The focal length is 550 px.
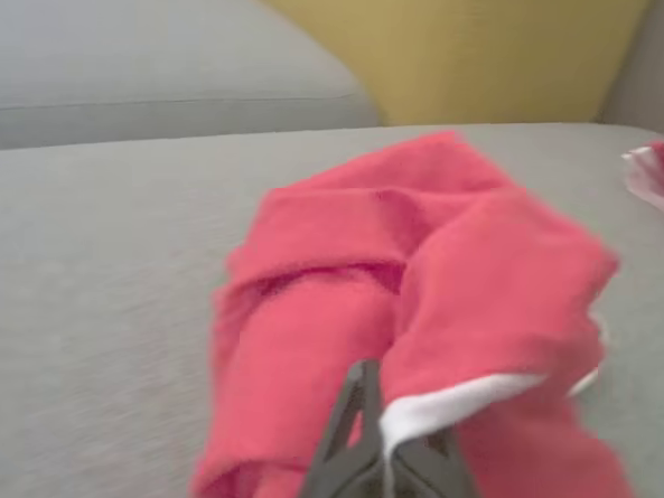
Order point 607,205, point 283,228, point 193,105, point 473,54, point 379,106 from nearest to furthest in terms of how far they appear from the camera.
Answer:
point 283,228, point 607,205, point 193,105, point 473,54, point 379,106

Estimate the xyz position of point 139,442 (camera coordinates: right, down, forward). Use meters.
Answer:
(-0.064, 0.064, 0.179)

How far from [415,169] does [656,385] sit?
17.2 centimetres

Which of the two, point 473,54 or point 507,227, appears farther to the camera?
point 473,54

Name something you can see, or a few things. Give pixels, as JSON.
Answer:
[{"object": "white hem", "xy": [450, 403]}]

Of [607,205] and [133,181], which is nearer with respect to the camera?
[133,181]

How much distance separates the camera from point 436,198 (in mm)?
150

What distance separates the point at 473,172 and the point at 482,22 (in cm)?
52.4

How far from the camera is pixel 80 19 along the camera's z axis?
1.975ft

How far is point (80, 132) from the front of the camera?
0.521m

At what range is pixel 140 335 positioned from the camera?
21.9 centimetres

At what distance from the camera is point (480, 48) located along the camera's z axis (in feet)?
2.074

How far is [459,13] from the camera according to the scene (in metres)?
0.620

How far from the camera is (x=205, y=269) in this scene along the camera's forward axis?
0.259 metres

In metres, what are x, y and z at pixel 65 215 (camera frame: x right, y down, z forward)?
(-0.131, -0.016, 0.286)

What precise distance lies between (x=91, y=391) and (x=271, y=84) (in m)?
0.476

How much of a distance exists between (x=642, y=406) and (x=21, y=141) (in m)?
0.510

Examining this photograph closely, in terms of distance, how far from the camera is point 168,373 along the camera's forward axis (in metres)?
0.204
